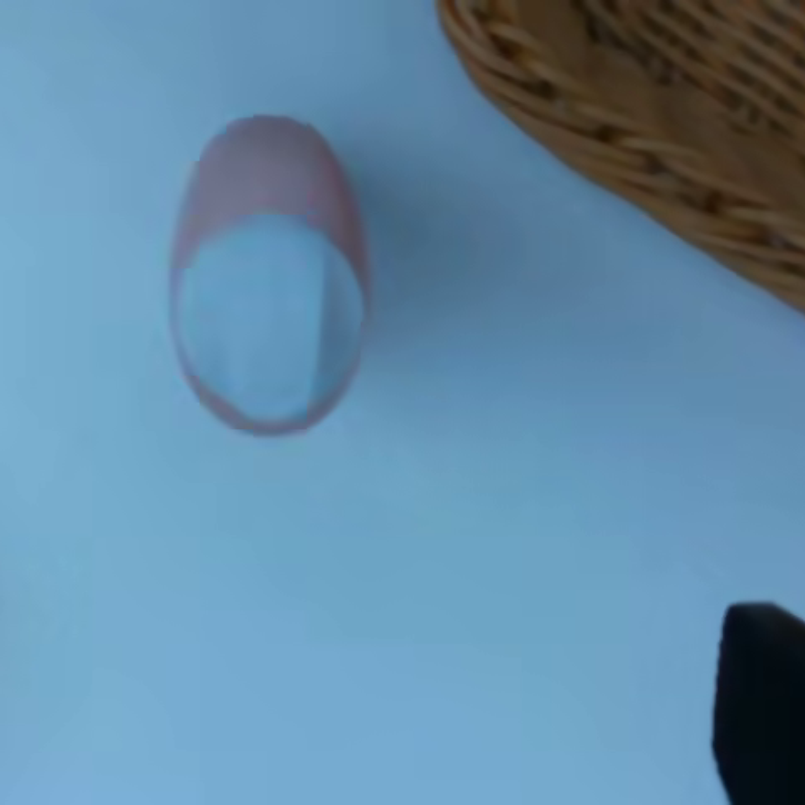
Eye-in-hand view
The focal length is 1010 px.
**What is the forward (approach-axis) distance from the jaw tips to the tan basket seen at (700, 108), in cm?**
about 17.8 centimeters

**Operator here: in the gripper camera, should I jog up or down to aim at the tan basket?**
up

**L/R offset to the tan basket from the tips, in cm?**
right: 9.9 centimeters

